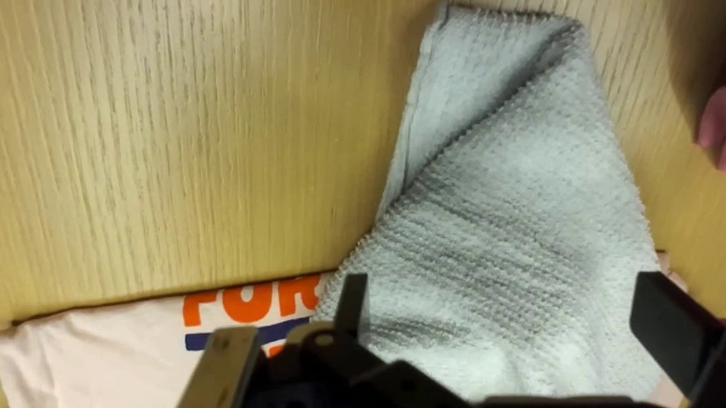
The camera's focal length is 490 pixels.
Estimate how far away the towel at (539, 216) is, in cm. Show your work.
Actual size ≈ 15.4 cm
Endpoints: (392, 159), (659, 264)
Size in the image = sqrt((659 - 392)^2 + (264 - 159)^2) = 287 px
Distance from the camera = focal length * actual size / size in the image = 490 * 15.4 / 287 = 26.3 cm
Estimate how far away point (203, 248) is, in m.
0.27
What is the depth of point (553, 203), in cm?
24.1
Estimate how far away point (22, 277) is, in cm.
26.8
